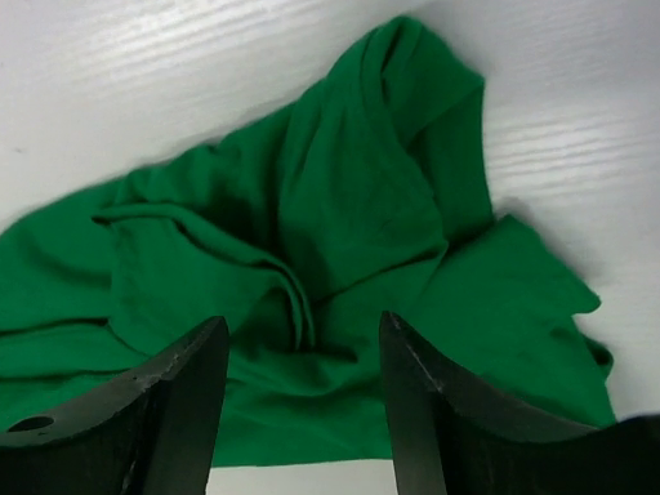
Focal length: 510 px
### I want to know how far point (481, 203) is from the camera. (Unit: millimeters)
about 211 mm

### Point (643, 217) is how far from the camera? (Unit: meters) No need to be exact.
about 0.20 m

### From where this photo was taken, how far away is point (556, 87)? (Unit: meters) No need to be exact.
about 0.19 m

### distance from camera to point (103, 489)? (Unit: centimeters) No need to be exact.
about 6 cm

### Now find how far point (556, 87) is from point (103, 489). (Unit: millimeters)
about 188 mm

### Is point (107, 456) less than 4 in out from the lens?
yes

